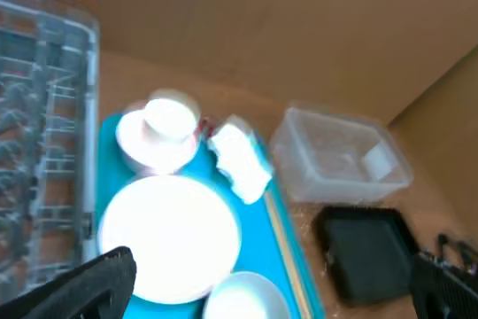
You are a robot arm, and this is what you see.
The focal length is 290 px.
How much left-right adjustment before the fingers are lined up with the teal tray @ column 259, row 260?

left by 0.021 metres

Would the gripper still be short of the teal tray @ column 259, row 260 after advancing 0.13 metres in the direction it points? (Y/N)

Y

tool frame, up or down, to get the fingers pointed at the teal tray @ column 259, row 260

down

